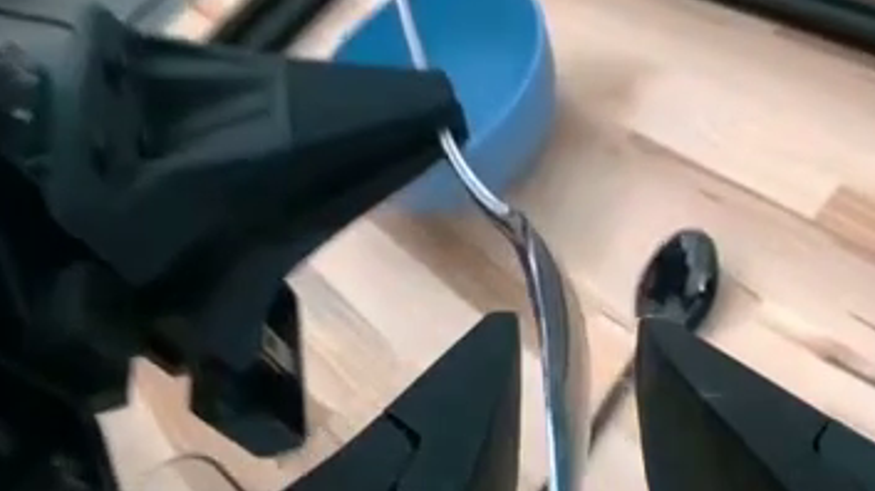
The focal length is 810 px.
Question: How far away from the fingertips is the black utensil at 680,283? Round it. Tell me briefly.
Answer: The black utensil at 680,283 is located 27 centimeters from the end effector's fingertips.

